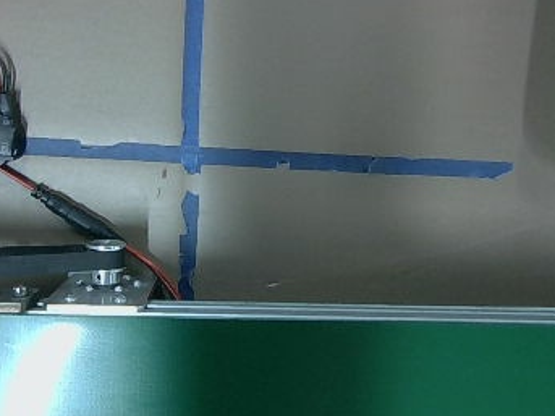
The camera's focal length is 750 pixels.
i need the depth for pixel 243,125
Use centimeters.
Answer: Pixel 243,125 is at a depth of 42.6 centimeters.
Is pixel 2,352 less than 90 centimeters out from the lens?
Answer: yes
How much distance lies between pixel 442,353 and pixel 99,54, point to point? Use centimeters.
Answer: The Euclidean distance from pixel 442,353 to pixel 99,54 measures 24.3 centimeters.
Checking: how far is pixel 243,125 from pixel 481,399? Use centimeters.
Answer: The distance from pixel 243,125 to pixel 481,399 is 19.3 centimeters.
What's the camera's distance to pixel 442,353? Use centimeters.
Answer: The distance from the camera to pixel 442,353 is 37.2 centimeters.
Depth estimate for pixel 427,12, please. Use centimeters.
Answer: Measured from the camera, pixel 427,12 is 42.2 centimeters away.
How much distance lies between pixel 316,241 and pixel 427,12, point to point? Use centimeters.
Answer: The distance separating pixel 316,241 and pixel 427,12 is roughly 14.5 centimeters.
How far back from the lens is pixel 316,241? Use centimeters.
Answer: From the lens, pixel 316,241 is about 43.9 centimeters away.
